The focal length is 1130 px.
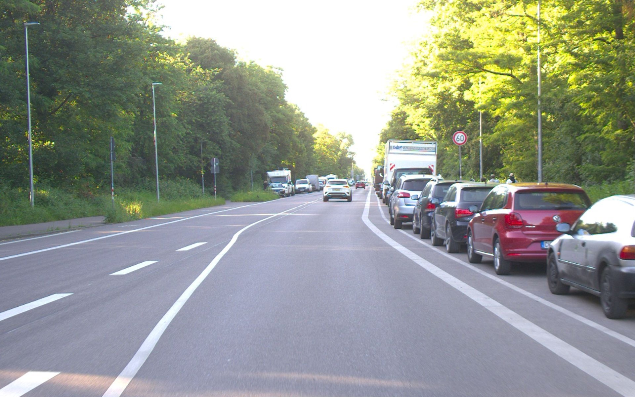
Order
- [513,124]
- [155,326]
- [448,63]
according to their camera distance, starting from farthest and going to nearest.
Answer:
[448,63] → [513,124] → [155,326]

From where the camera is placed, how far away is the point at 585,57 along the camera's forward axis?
37168 mm

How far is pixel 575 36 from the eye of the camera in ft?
145

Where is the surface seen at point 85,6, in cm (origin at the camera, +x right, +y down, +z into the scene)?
(-1182, -959, 5825)

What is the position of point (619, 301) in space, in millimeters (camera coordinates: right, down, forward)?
(3269, 1139, 12181)

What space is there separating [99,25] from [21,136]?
1375 cm

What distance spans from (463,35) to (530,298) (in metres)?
61.4

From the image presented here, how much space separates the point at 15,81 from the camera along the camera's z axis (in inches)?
2019

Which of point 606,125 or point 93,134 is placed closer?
point 606,125

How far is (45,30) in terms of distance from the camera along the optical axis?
56.9 metres

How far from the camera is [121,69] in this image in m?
59.1

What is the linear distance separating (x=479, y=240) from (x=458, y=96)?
5474 centimetres

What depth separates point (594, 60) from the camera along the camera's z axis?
3718 centimetres

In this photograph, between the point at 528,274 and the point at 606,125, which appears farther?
the point at 606,125

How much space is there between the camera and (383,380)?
8.55m

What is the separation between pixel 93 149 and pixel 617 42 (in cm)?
2907

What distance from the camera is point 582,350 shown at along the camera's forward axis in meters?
10.1

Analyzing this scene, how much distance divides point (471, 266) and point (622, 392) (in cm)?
1107

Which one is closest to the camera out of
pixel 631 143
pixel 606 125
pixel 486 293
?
pixel 486 293

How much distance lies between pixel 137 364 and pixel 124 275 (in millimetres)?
8749

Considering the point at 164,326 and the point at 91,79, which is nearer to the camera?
the point at 164,326

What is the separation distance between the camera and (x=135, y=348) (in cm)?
1014

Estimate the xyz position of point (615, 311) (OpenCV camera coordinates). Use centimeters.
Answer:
(328, 126, 1236)
